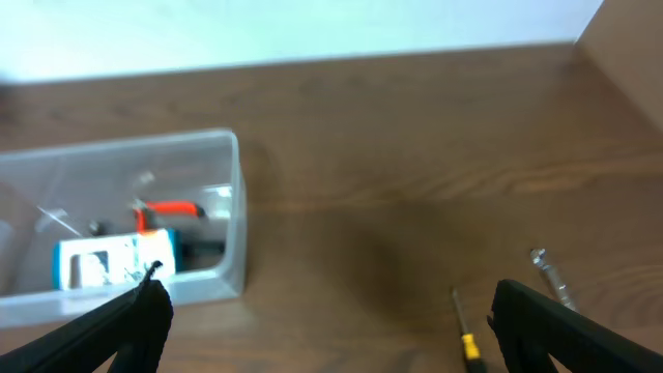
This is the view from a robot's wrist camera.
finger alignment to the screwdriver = 14.0 cm right / 22.1 cm down.
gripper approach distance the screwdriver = 15.9 cm.
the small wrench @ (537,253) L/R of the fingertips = Right.
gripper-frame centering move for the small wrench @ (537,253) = 24.9 cm right / 17.0 cm down.
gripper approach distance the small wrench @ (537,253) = 26.1 cm.
